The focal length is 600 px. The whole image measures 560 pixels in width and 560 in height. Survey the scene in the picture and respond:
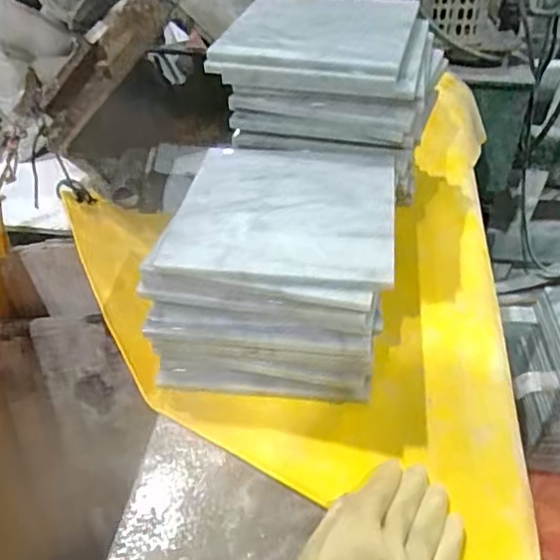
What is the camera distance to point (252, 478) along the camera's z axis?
50.5 cm

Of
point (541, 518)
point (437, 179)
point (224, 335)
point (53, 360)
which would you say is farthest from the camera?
point (541, 518)

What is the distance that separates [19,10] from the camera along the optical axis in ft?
3.21

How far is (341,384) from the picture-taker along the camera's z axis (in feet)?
1.78

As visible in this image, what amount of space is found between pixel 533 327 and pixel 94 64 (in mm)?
863

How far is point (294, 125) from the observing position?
0.66m

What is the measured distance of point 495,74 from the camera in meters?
1.16

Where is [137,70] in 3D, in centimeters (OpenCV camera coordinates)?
(-25.9, -38.2, 108.3)

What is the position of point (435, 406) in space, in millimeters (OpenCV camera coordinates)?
(142, 115, 559)

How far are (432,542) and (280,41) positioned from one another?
504mm

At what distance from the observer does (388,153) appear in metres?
0.63

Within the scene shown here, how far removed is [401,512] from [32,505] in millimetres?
819

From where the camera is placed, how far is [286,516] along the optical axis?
0.48 metres

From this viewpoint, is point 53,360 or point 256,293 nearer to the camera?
point 256,293

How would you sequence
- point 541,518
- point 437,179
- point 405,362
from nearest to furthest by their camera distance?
point 405,362
point 437,179
point 541,518

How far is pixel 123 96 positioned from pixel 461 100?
1.969ft

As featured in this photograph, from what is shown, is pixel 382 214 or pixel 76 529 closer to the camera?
pixel 382 214

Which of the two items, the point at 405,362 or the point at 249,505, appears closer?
the point at 249,505

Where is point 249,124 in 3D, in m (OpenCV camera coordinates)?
(-0.035, -0.175, 0.673)

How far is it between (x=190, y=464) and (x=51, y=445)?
0.60 metres

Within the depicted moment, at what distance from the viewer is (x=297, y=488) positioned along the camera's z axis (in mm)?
495

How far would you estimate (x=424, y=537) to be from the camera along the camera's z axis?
44.3 centimetres

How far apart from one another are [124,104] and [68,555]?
0.80 meters
